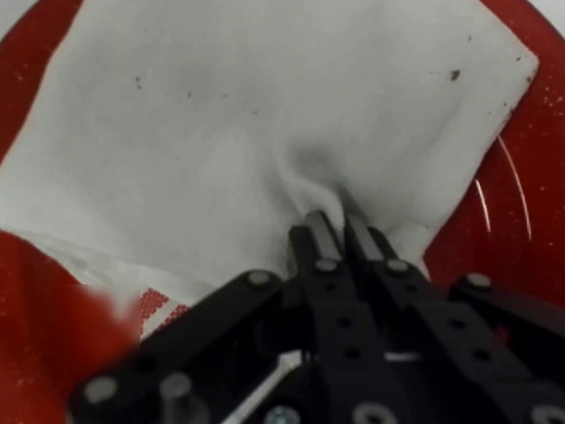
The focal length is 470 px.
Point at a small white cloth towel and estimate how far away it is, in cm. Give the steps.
Position in the image: (271, 90)
Opposite edges: (20, 132), (498, 132)
Apparent size = 498 - 20 = 478 px
Physical size: about 17.4 cm
Distance from the camera = focal length * physical size / apparent size = 470 * 17.4 / 478 = 17.1 cm
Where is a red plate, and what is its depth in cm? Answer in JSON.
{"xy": [543, 230], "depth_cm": 17.4}
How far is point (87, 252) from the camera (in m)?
0.176
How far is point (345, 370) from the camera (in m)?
0.084
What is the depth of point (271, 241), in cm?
17.2
